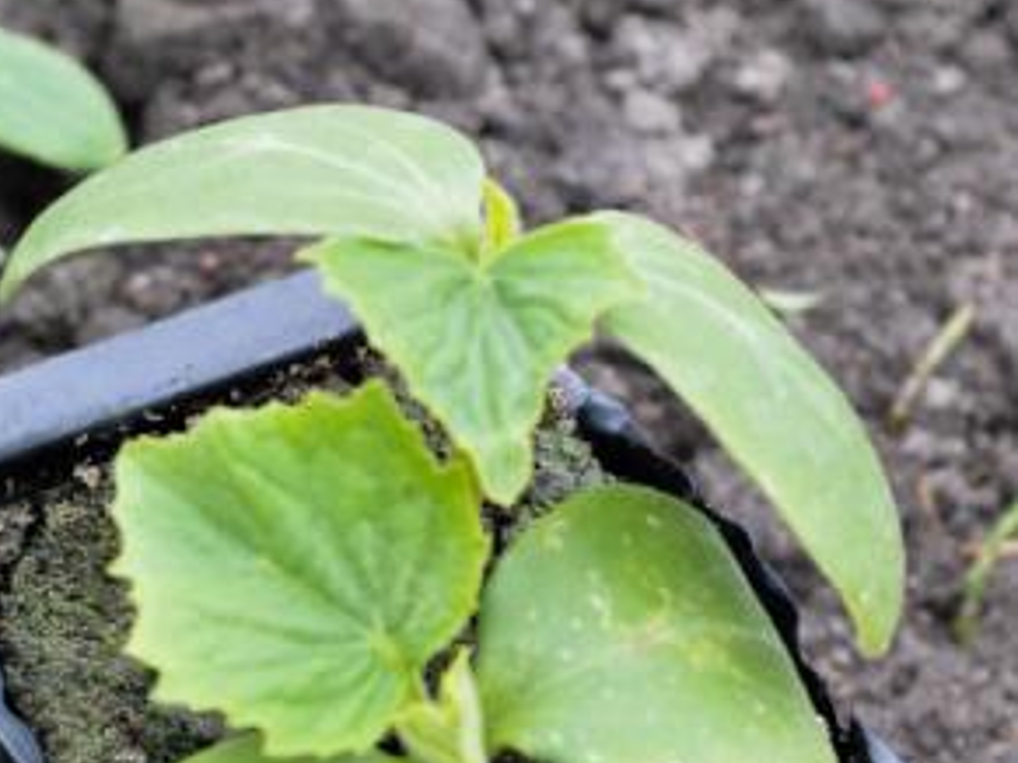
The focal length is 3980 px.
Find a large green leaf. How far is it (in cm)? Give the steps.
Location: (271, 187)
Edge pixels: (26, 232), (481, 162)
Size in the image = sqrt((481 - 26)^2 + (232 - 162)^2) = 460 px
Real size: about 3.9 cm
Depth = focal length * real size / size in the image = 3980 * 3.9 / 460 = 33.7 cm
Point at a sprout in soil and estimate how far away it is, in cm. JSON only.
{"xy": [404, 631], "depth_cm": 32.6}
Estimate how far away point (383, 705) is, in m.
0.321
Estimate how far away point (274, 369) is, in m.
0.380
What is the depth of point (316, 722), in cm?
31.8
